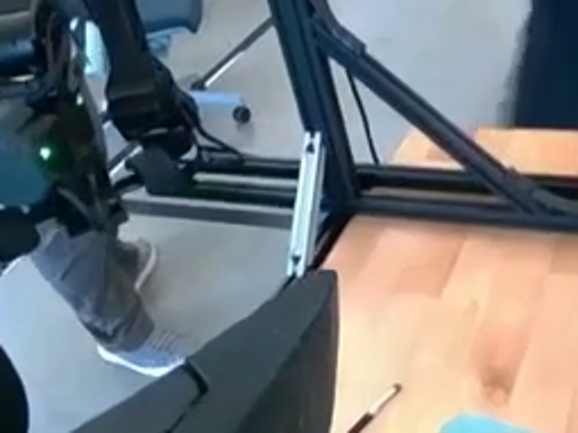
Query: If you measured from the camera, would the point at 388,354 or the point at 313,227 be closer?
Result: the point at 388,354
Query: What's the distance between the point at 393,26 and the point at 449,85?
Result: approx. 682mm
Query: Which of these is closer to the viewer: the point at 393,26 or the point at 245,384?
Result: the point at 245,384
